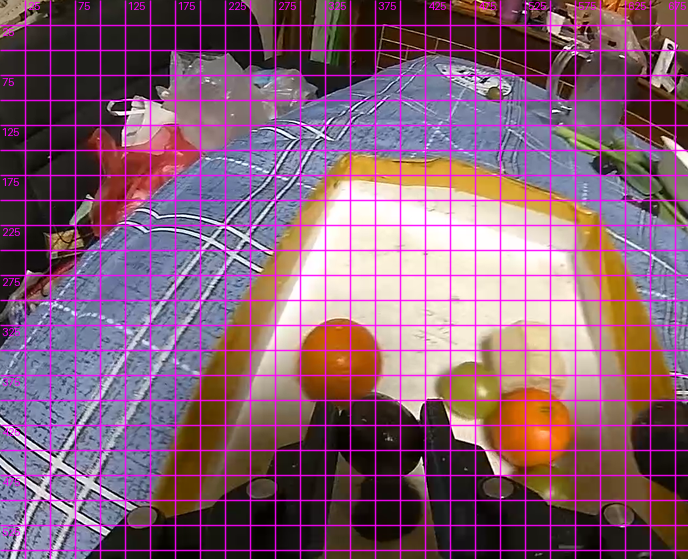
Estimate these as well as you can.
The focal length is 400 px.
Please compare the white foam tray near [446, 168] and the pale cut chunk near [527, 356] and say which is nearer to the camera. The pale cut chunk.
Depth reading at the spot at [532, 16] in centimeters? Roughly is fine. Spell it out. Ninety-three centimetres.
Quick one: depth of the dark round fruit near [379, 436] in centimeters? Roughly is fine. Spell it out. Ten centimetres.
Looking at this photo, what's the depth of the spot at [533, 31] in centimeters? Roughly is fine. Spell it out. Eighty-eight centimetres.
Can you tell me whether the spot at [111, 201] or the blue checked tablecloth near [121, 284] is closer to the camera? The blue checked tablecloth near [121, 284].
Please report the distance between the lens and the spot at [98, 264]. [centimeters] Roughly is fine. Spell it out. Twenty centimetres.
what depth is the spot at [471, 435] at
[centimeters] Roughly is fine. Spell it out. Sixteen centimetres.
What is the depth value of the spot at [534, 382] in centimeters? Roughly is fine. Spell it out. Sixteen centimetres.
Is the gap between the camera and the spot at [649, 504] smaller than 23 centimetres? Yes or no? Yes.
